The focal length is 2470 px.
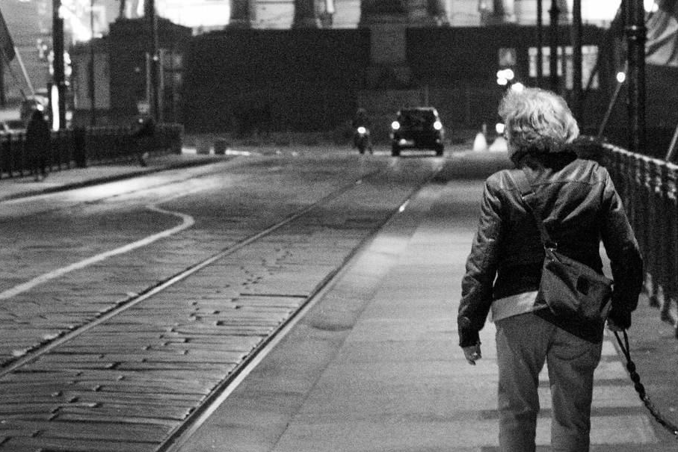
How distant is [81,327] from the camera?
1930 centimetres

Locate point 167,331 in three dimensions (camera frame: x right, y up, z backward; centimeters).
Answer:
(-132, -81, -1901)

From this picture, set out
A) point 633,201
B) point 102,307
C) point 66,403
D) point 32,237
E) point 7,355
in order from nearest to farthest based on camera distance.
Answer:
point 66,403
point 7,355
point 102,307
point 633,201
point 32,237

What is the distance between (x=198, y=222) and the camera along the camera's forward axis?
121 ft

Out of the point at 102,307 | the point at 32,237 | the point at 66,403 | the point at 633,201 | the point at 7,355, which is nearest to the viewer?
the point at 66,403

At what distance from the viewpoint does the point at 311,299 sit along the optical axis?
2264 centimetres

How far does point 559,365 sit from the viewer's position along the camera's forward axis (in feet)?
31.5

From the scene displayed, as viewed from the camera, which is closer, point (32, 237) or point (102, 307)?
point (102, 307)

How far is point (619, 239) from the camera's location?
959cm

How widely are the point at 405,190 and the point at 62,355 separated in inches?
1329

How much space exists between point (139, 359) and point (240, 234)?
16803 mm

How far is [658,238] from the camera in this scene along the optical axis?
2131cm

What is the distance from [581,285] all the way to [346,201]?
117ft

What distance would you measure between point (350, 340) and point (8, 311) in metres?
3.62

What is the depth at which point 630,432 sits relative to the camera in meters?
13.2

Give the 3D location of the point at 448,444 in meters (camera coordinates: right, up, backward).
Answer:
(0.56, -1.12, -12.78)

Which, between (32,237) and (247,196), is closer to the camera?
(32,237)

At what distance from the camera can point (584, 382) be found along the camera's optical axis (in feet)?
31.4

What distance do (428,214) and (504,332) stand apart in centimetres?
2972

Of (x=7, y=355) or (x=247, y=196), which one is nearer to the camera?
(x=7, y=355)

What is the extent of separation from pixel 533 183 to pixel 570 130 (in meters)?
0.25

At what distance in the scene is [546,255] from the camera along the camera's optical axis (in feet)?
31.3

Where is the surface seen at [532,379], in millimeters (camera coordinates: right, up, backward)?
(751, -594, -9654)
